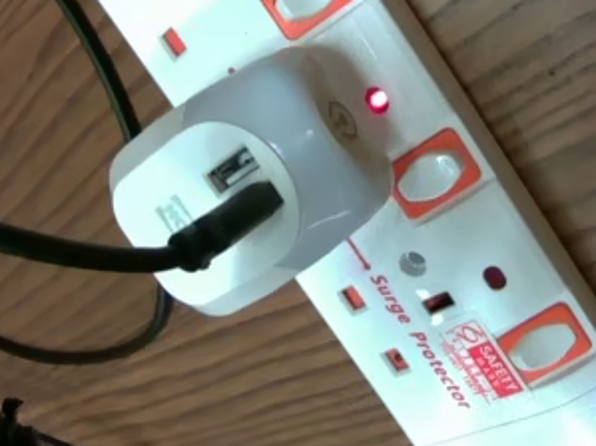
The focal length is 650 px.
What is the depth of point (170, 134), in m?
0.145
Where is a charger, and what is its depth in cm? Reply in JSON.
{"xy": [282, 128], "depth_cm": 13.4}
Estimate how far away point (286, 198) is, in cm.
13.7
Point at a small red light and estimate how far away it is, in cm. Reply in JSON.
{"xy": [379, 98], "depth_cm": 16.0}
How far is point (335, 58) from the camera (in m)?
0.155
